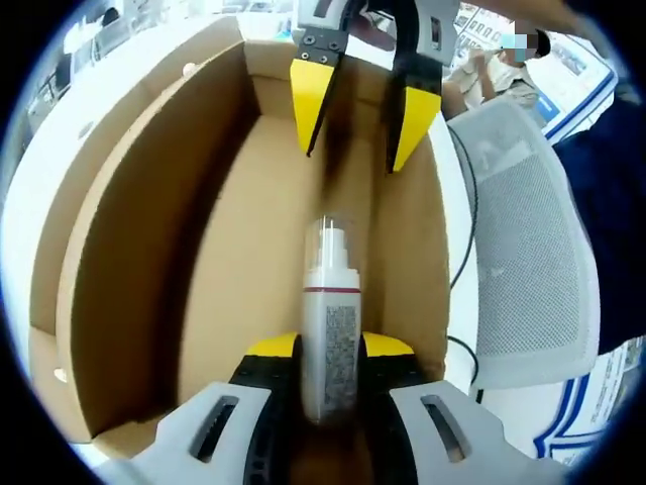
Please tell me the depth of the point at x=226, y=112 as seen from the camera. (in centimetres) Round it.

14 cm

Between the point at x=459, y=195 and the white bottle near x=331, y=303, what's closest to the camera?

The white bottle near x=331, y=303

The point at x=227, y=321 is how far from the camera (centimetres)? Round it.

12 cm

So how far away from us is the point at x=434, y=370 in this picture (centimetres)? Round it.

7 cm

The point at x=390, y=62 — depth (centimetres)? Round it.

37 cm

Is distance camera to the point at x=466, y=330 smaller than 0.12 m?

No

